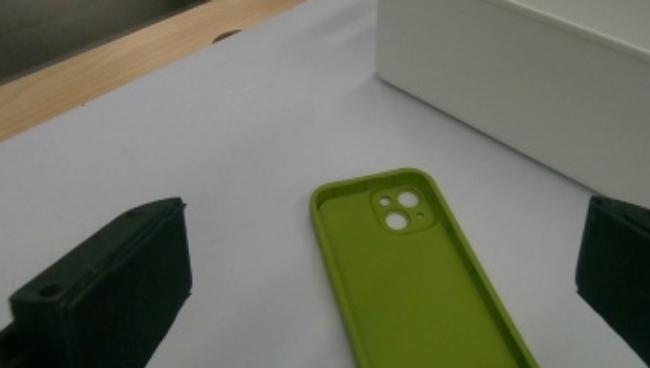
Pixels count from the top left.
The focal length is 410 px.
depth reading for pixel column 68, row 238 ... 9 in
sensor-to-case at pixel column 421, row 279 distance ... 8 in
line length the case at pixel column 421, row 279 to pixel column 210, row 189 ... 5 in
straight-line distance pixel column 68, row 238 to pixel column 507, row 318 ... 9 in
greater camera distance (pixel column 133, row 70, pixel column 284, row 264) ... pixel column 133, row 70
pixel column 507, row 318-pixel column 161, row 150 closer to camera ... pixel column 507, row 318
